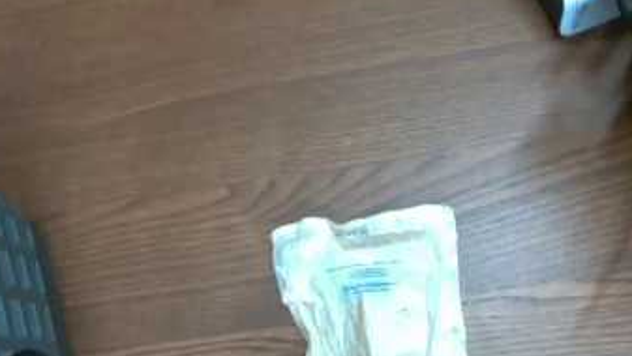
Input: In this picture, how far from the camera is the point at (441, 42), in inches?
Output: 21.3 in
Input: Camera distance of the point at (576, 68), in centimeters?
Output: 51.6 cm
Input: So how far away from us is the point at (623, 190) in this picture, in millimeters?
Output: 483 mm
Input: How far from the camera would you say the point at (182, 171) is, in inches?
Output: 21.4 in
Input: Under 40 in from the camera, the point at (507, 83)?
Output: yes
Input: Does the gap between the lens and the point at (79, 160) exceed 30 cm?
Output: yes
